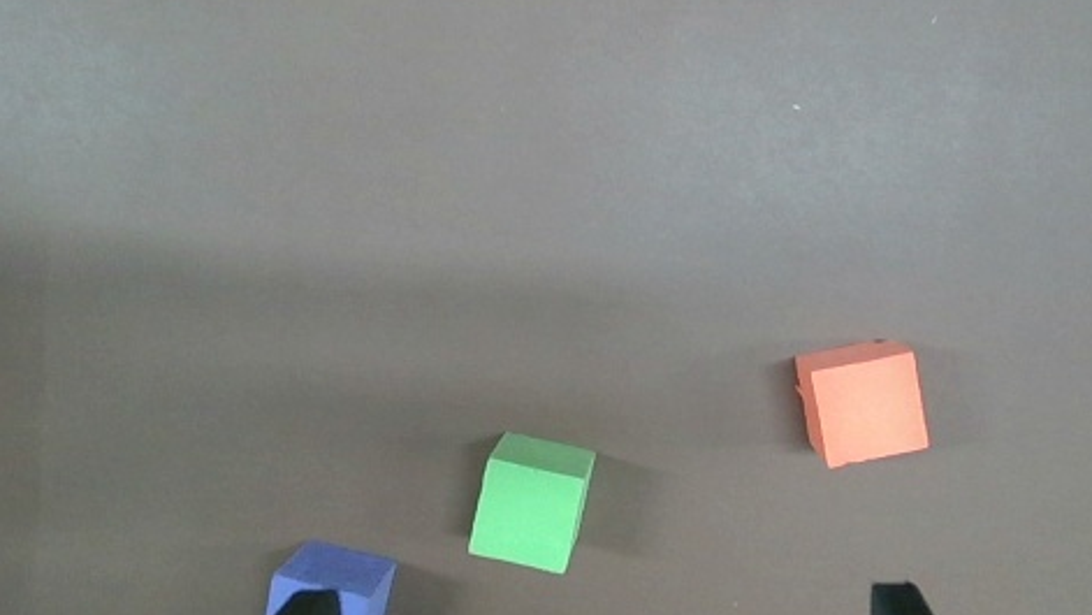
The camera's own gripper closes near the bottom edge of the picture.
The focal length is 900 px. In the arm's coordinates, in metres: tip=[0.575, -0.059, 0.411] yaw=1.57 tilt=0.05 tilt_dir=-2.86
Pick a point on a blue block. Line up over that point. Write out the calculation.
Blue block: pixel (362, 579)
Going straight down, the gripper lands at: (654, 318)
Gap right in the picture ≈ -0.181 m
Gap up in the picture ≈ -0.156 m
Picture right, in the arm's axes = (cos(yaw), sin(yaw)) = (cos(1.57), sin(1.57)) = (0.001, 1.000)
Picture up, in the arm's axes = (-sin(yaw), cos(yaw)) = (-1.000, 0.001)
Move = gap right × picture right + gap up × picture up = -0.181 × (0.001, 1.000) + (-0.156) × (-1.000, 0.001) = (0.156, -0.181) m
Target = tip + move = (0.575, -0.059) + (0.156, -0.181) = (0.731, -0.240) m
Distance to move = √(0.156² + (-0.181)²) = 0.239 m
Lined up before moving (within 0.02 m)? 0.239 ≥ 0.02, so no
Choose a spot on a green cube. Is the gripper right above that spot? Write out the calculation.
Green cube: pixel (536, 481)
Going straight down, the gripper lands at: (654, 318)
Gap right in the picture ≈ -0.068 m
Gap up in the picture ≈ -0.088 m
Picture right, in the arm's axes = (cos(yaw), sin(yaw)) = (cos(1.57), sin(1.57)) = (0.001, 1.000)
Picture up, in the arm's axes = (-sin(yaw), cos(yaw)) = (-1.000, 0.001)
Move = gap right × picture right + gap up × picture up = -0.068 × (0.001, 1.000) + (-0.088) × (-1.000, 0.001) = (0.088, -0.068) m
Target = tip + move = (0.575, -0.059) + (0.088, -0.068) = (0.663, -0.127) m
Distance to move = √(0.088² + (-0.068)²) = 0.111 m
Lined up (within 0.02 m)? 0.111 ≥ 0.02, so no
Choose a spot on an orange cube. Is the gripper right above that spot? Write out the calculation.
Orange cube: pixel (861, 388)
Going straight down, the gripper lands at: (654, 318)
Gap right in the picture ≈ 0.121 m
Gap up in the picture ≈ -0.035 m
Picture right, in the arm's axes = (cos(yaw), sin(yaw)) = (cos(1.57), sin(1.57)) = (0.001, 1.000)
Picture up, in the arm's axes = (-sin(yaw), cos(yaw)) = (-1.000, 0.001)
Move = gap right × picture right + gap up × picture up = 0.121 × (0.001, 1.000) + (-0.035) × (-1.000, 0.001) = (0.035, 0.121) m
Target = tip + move = (0.575, -0.059) + (0.035, 0.121) = (0.610, 0.062) m
Distance to move = √(0.035² + 0.121²) = 0.126 m
Lined up (within 0.02 m)? 0.126 ≥ 0.02, so no
